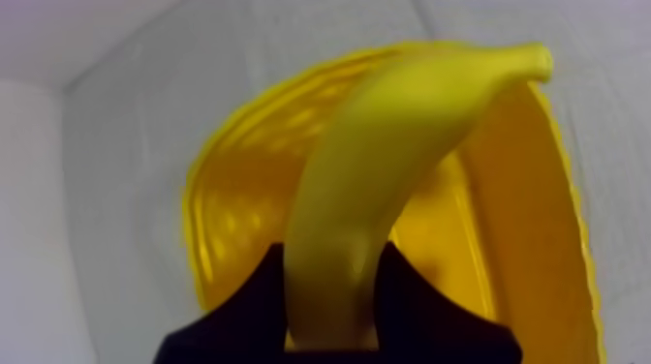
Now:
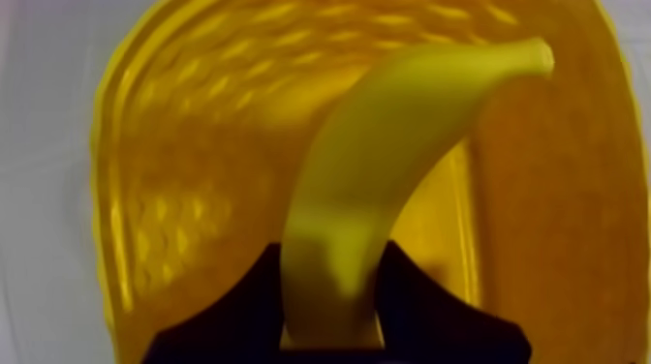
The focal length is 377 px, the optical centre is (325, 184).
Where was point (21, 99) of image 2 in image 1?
[89, 189]
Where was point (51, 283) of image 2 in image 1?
[145, 342]
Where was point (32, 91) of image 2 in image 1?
[98, 182]
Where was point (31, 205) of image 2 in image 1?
[116, 280]
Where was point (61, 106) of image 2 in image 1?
[130, 195]
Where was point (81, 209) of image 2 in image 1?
[166, 279]
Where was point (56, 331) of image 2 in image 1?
out of view
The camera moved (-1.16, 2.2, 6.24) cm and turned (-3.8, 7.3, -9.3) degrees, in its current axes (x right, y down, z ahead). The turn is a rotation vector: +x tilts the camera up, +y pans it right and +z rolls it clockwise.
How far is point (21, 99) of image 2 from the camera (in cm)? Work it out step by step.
Same point in image 1: (89, 189)
Lens distortion: too large to triangulate
Depth ≈ 30.1 cm
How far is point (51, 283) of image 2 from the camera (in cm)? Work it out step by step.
Same point in image 1: (145, 342)
Lens distortion: too large to triangulate
Depth ≈ 27.2 cm
